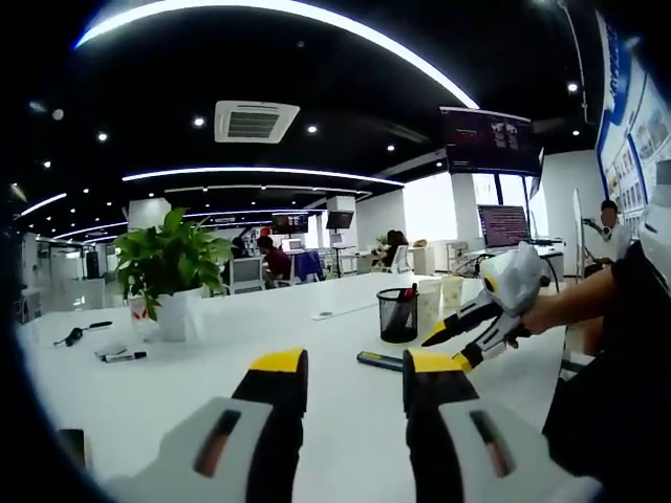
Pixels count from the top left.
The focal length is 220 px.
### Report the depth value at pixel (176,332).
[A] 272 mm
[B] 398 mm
[B] 398 mm

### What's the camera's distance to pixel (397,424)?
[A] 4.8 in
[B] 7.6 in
[B] 7.6 in

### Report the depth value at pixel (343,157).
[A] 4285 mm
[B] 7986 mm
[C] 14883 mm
[A] 4285 mm

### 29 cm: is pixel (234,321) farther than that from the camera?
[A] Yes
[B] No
[A] Yes

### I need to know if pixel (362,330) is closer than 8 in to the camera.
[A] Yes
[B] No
[B] No

